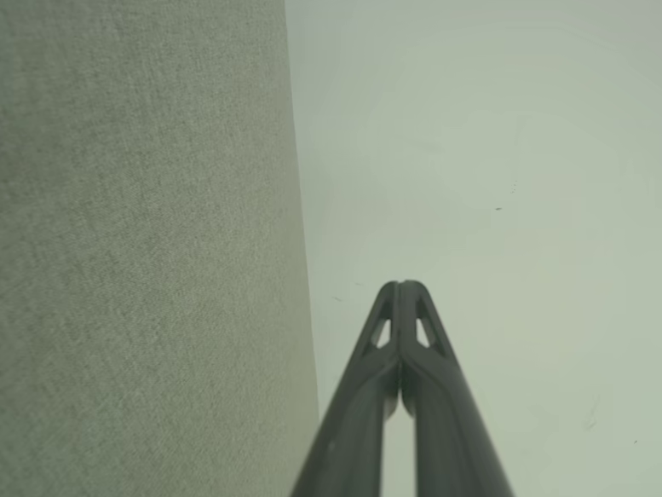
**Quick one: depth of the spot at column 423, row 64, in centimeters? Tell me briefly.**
The spot at column 423, row 64 lies at roughly 49.2 cm from the camera.

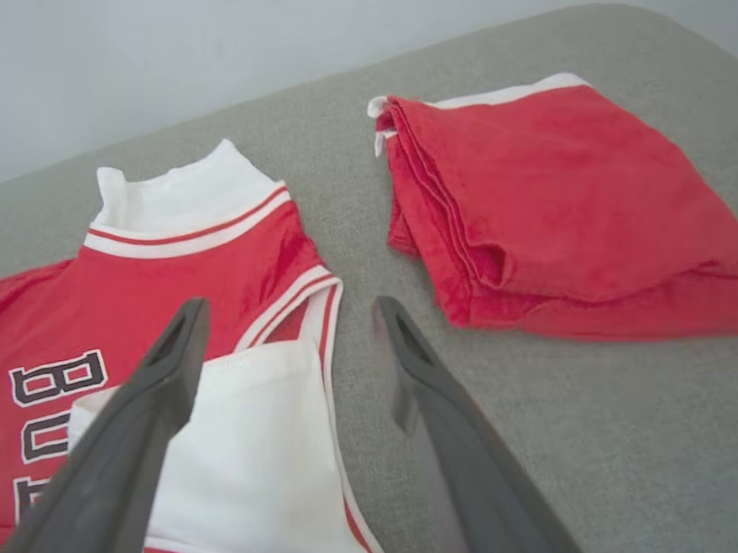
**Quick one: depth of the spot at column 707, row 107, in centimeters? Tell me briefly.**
The spot at column 707, row 107 lies at roughly 29.3 cm from the camera.

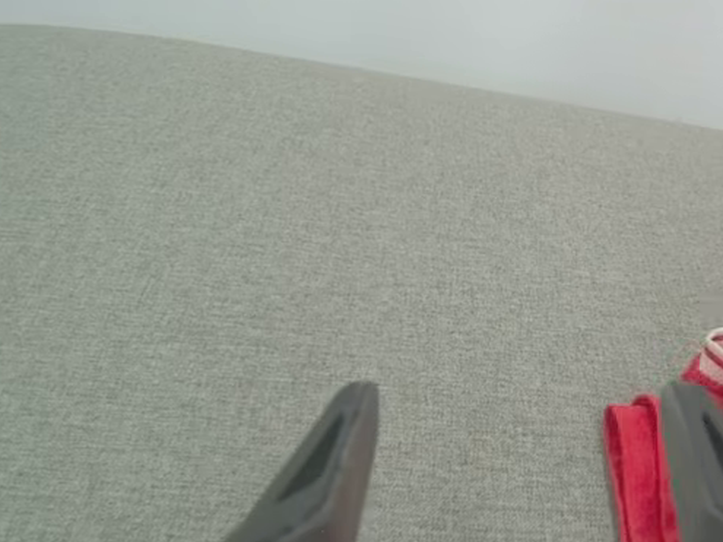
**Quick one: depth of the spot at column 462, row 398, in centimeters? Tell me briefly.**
The spot at column 462, row 398 lies at roughly 22.7 cm from the camera.

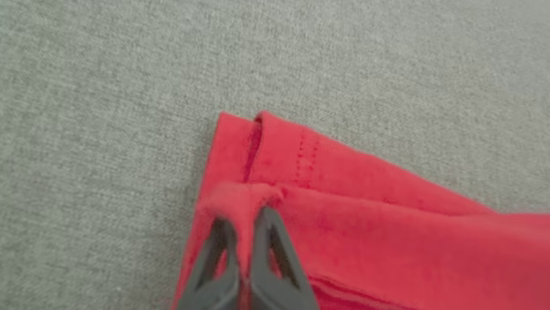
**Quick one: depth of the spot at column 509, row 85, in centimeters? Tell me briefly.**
The spot at column 509, row 85 lies at roughly 21.7 cm from the camera.

